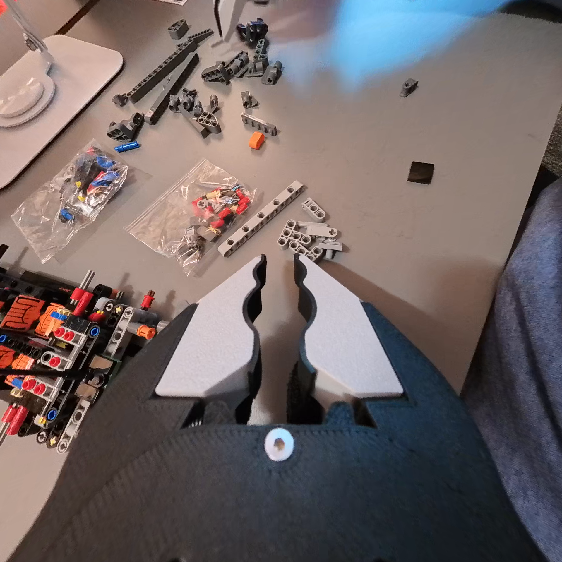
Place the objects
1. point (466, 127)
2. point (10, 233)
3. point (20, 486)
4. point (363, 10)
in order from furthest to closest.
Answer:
point (363, 10) → point (10, 233) → point (466, 127) → point (20, 486)

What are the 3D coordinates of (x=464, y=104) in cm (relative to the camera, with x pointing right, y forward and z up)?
(15.5, 19.9, 14.9)

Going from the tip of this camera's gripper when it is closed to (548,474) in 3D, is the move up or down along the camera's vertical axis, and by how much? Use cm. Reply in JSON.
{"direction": "down", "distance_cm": 10.4}

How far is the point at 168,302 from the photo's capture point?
18.3 cm

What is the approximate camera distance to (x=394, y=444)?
4.9 cm

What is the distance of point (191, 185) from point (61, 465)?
0.736 ft

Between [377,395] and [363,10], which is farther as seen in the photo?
[363,10]

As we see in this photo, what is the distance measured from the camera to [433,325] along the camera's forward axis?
0.498 ft

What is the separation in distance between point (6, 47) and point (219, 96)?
37.7cm

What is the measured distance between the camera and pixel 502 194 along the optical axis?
171 mm

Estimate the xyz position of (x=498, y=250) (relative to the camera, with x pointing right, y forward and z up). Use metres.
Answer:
(0.147, 0.160, 0.021)

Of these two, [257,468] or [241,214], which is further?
[241,214]

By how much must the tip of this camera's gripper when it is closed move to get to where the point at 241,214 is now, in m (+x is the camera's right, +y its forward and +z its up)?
(-0.033, 0.043, 0.040)

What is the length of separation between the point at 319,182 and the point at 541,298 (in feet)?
0.51

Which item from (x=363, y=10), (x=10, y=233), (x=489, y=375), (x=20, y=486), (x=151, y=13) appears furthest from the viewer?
(x=151, y=13)

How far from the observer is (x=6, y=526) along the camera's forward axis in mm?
151

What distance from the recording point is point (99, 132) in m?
0.26

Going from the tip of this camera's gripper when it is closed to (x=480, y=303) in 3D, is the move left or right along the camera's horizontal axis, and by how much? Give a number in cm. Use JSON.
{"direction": "right", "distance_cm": 12.8}

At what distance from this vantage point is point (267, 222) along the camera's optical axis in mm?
192

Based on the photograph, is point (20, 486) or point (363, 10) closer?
point (20, 486)

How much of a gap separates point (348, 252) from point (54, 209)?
0.885 feet

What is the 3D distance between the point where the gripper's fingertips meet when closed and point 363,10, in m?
0.31

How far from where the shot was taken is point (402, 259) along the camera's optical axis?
0.550ft

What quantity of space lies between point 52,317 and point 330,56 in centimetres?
34.2

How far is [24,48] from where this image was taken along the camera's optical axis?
334 mm

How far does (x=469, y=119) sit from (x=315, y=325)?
0.23 meters

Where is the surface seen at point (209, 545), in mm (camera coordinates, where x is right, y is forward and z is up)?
(-11, 37, -42)
